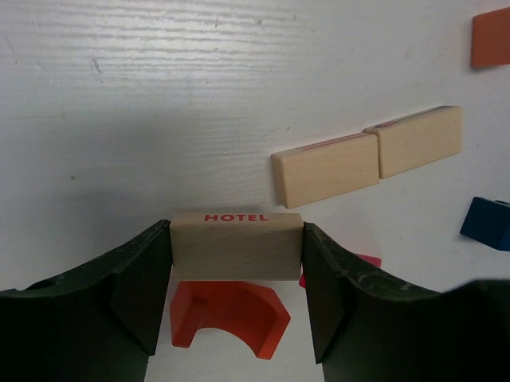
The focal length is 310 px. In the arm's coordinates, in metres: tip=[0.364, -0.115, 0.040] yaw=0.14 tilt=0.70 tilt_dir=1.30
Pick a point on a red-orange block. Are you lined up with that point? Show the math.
Red-orange block: at (249, 310)
Where the gripper would land if lowered vertically: (237, 229)
Gap right in the picture ≈ 0.011 m
Gap up in the picture ≈ -0.057 m
Picture right, in the arm's axes = (cos(yaw), sin(yaw)) = (cos(0.14), sin(0.14)) = (0.990, 0.140)
Picture up, in the arm's axes = (-sin(yaw), cos(yaw)) = (-0.140, 0.990)
Move = gap right × picture right + gap up × picture up = 0.011 × (0.990, 0.140) + (-0.057) × (-0.140, 0.990) = (0.019, -0.055) m
New position = tip + move = (0.364, -0.115) + (0.019, -0.055) = (0.383, -0.170) m
Length of the move = √(0.019² + (-0.055)²) = 0.058 m
Lined up (within 0.02 m)? 0.058 ≥ 0.02, so no
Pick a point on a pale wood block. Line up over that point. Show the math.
Pale wood block: at (217, 247)
Where the gripper would land if lowered vertically: (237, 229)
Gap right in the picture ≈ -0.012 m
Gap up in the picture ≈ -0.004 m
Picture right, in the arm's axes = (cos(yaw), sin(yaw)) = (cos(0.14), sin(0.14)) = (0.990, 0.140)
Picture up, in the arm's axes = (-sin(yaw), cos(yaw)) = (-0.140, 0.990)
Move = gap right × picture right + gap up × picture up = -0.012 × (0.990, 0.140) + (-0.004) × (-0.140, 0.990) = (-0.011, -0.006) m
New position = tip + move = (0.364, -0.115) + (-0.011, -0.006) = (0.353, -0.121) m
Length of the move = √((-0.011)² + (-0.006)²) = 0.013 m
Lined up before moving (within 0.02 m)? 0.013 < 0.02, so yes
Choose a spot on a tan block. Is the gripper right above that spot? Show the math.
Tan block: at (418, 139)
Where the gripper would land if lowered vertically: (237, 229)
Gap right in the picture ≈ 0.114 m
Gap up in the picture ≈ 0.040 m
Picture right, in the arm's axes = (cos(yaw), sin(yaw)) = (cos(0.14), sin(0.14)) = (0.990, 0.140)
Picture up, in the arm's axes = (-sin(yaw), cos(yaw)) = (-0.140, 0.990)
Move = gap right × picture right + gap up × picture up = 0.114 × (0.990, 0.140) + 0.040 × (-0.140, 0.990) = (0.107, 0.056) m
New position = tip + move = (0.364, -0.115) + (0.107, 0.056) = (0.471, -0.059) m
Length of the move = √(0.107² + 0.056²) = 0.121 m
Lined up (within 0.02 m)? 0.121 ≥ 0.02, so no
